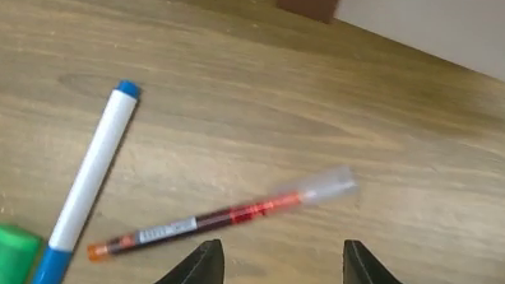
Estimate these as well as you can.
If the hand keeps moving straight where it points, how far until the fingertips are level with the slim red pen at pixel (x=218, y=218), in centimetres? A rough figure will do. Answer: The slim red pen at pixel (x=218, y=218) is 7 centimetres ahead.
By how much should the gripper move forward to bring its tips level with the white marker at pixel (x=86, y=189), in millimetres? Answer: Approx. 84 millimetres.
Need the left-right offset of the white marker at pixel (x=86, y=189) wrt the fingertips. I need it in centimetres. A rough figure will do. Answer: 10 centimetres left, roughly.
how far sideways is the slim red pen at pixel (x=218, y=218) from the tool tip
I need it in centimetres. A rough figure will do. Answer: 4 centimetres left or so.
